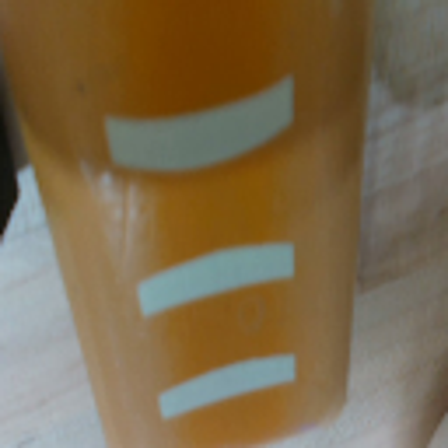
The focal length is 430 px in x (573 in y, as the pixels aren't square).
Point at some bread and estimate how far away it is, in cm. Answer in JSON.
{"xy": [218, 229], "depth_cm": 5.9}
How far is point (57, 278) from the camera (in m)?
0.090
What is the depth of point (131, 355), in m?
0.067
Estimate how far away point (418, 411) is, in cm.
12.7
